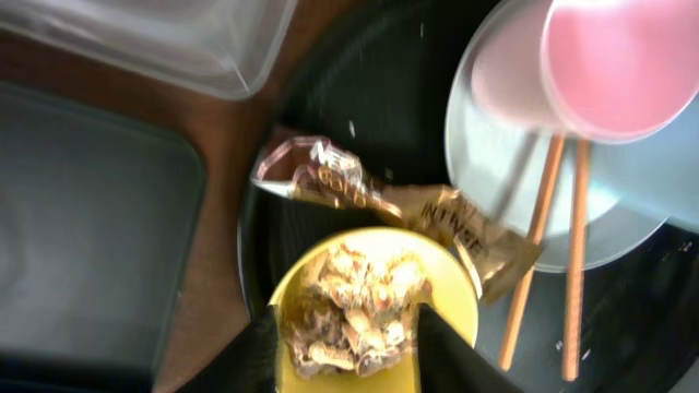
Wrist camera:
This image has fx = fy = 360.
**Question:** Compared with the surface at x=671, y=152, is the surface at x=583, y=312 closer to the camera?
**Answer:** no

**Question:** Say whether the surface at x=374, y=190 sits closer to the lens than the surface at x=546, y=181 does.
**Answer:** yes

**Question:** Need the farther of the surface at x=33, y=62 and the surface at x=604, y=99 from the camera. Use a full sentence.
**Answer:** Of the surface at x=33, y=62 and the surface at x=604, y=99, the camera is farther from the surface at x=33, y=62.

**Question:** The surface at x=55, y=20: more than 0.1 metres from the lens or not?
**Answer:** yes

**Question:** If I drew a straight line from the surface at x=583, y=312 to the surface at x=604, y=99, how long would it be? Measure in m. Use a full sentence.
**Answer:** The vector from the surface at x=583, y=312 to the surface at x=604, y=99 has a length of 0.184 metres.

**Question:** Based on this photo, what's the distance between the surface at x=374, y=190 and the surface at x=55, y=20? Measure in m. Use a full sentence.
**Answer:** Measured point to point, the surface at x=374, y=190 and the surface at x=55, y=20 are 0.191 metres apart.

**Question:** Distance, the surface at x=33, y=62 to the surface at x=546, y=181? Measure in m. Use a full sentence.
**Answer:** A straight line from the surface at x=33, y=62 to the surface at x=546, y=181 would be 0.309 metres long.

